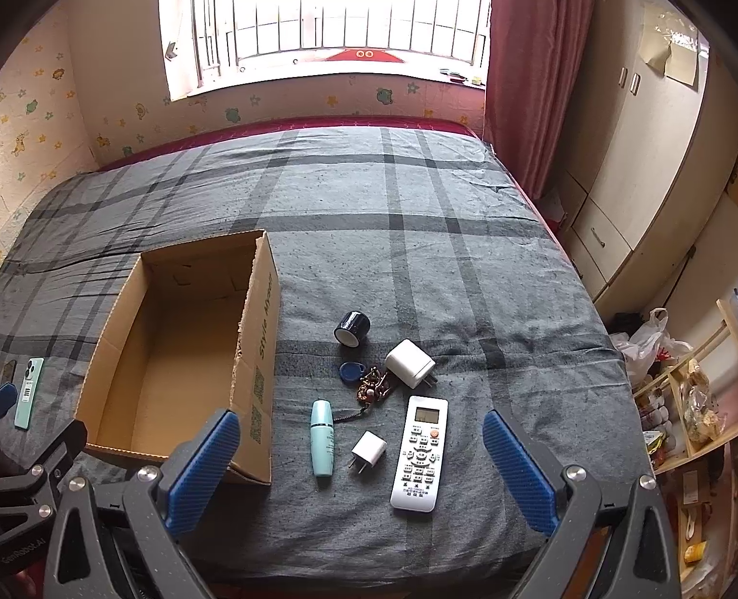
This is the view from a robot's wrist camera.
### Of the dark blue round jar at (351, 328) and the teal tube at (322, 436), which has the smaller depth?
teal tube

### How far from the dark blue round jar at (351, 328) is the teal tube at (322, 436), in centimetres?
13.9

### Does the white remote at (421, 452) sit beyond the 20 cm mark from the camera? Write 1 for yes and 0 for no.
1

